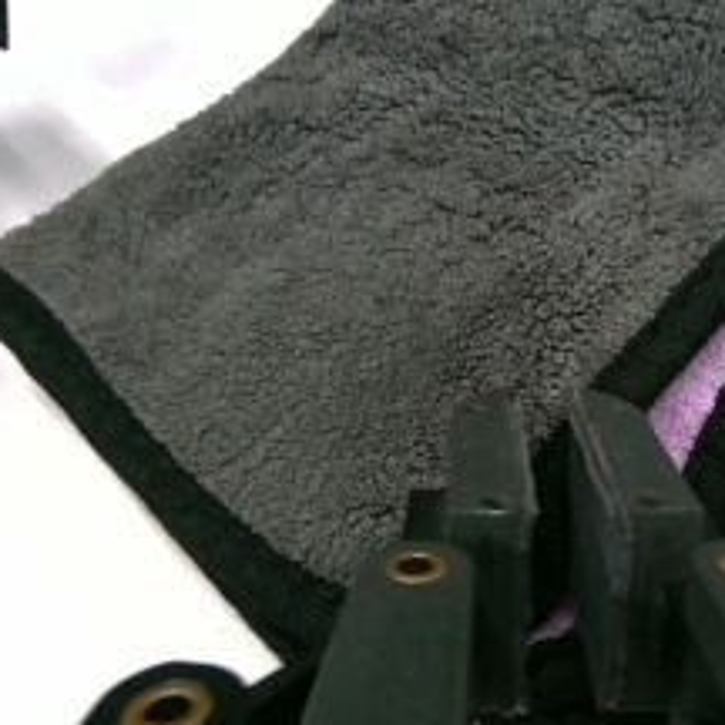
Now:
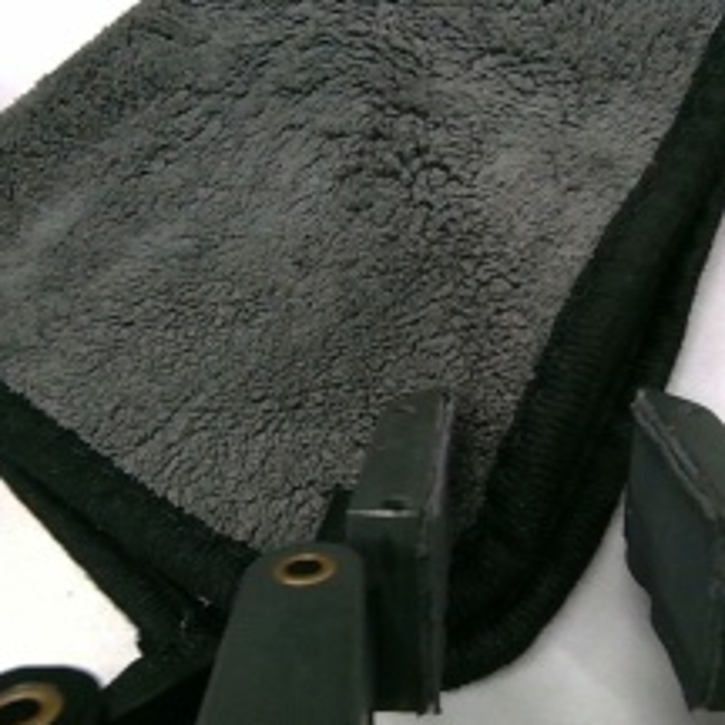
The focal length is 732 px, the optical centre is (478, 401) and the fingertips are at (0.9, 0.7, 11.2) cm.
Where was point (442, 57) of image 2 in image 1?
[549, 100]
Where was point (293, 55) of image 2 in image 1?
[404, 97]
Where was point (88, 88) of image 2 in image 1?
[209, 125]
